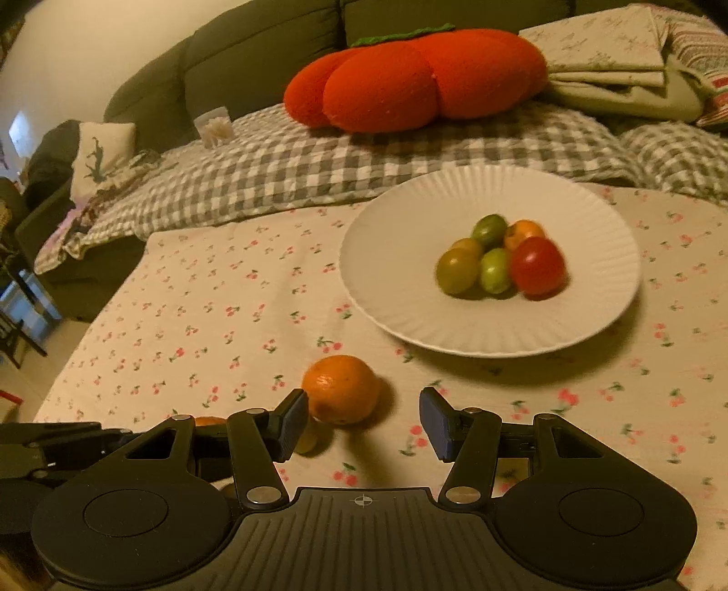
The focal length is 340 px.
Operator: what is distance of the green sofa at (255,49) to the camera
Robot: 69.8 cm
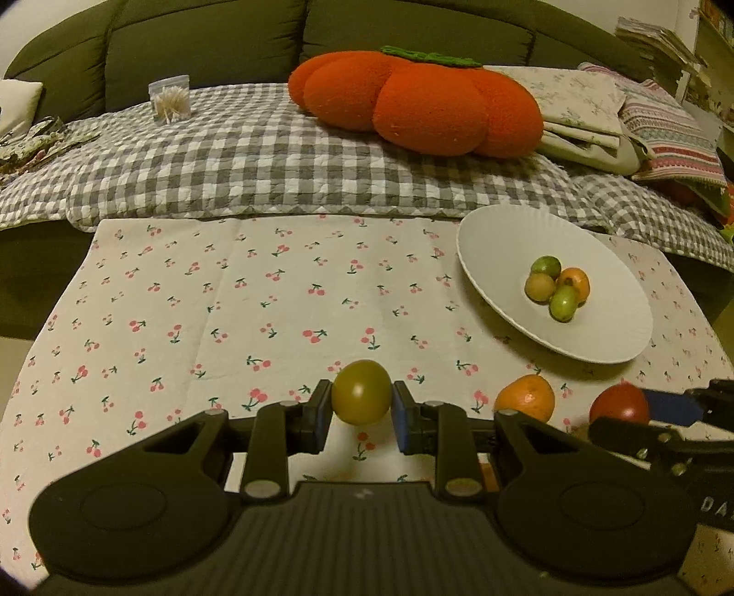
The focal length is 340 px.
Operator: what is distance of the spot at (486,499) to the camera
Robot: 5.7 cm
